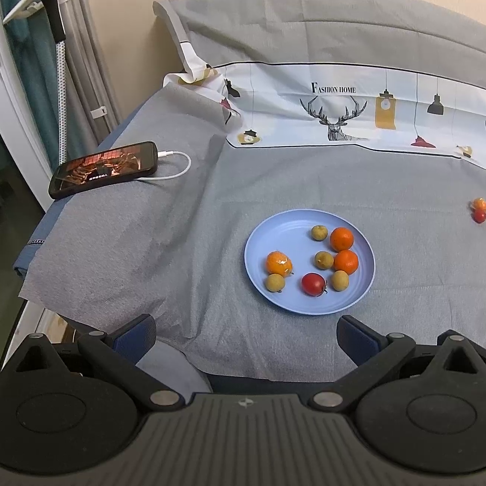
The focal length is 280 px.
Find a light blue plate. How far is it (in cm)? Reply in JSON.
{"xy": [279, 227], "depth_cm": 44.9}
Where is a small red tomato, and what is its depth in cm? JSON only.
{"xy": [479, 217], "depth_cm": 43.3}
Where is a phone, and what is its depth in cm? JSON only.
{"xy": [104, 168], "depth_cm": 32.7}
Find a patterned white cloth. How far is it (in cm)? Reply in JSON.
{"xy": [387, 108], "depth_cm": 62.6}
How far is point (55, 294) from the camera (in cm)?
22.8
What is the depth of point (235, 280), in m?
0.39
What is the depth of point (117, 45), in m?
0.71
